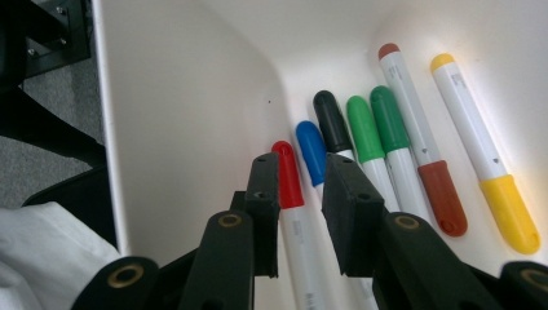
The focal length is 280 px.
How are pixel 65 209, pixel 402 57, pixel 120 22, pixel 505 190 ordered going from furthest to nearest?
pixel 65 209 > pixel 402 57 > pixel 505 190 > pixel 120 22

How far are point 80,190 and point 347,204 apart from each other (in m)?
0.418

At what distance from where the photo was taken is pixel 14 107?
0.320m

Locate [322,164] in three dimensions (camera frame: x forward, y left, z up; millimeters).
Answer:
(190, -33, -7)

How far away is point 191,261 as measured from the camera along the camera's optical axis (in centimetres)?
6.6

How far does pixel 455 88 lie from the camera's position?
18.3cm

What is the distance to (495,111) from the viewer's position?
180 millimetres

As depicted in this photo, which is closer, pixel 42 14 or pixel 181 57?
pixel 181 57

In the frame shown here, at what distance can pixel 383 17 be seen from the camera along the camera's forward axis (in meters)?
0.183

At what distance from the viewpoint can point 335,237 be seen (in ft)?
0.277

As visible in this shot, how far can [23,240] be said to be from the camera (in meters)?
0.310

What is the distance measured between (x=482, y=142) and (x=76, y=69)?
1.346 m

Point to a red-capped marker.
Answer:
(288, 175)

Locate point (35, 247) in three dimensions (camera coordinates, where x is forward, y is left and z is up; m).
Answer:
(0.307, 0.263, -0.102)

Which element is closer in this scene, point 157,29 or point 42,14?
point 157,29

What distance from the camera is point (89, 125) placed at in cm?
105.0

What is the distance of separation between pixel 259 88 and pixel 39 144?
0.382m

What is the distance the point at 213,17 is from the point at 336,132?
103 millimetres
